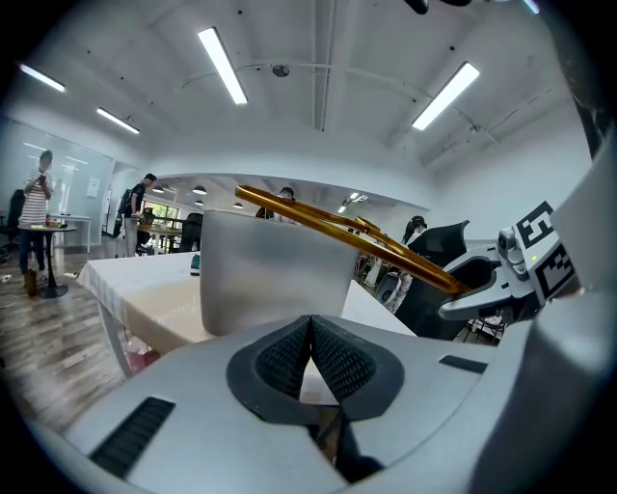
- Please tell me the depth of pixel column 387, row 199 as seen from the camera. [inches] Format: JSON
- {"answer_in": 125.1}
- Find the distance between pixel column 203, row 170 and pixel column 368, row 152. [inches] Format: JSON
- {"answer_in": 160.6}
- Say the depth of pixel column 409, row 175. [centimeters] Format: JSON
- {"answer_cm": 294.5}
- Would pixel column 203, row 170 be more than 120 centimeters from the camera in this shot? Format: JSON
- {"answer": true}
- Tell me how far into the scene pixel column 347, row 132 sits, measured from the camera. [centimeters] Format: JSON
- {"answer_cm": 283.7}
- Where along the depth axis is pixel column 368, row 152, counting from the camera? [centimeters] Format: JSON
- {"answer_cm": 292.0}
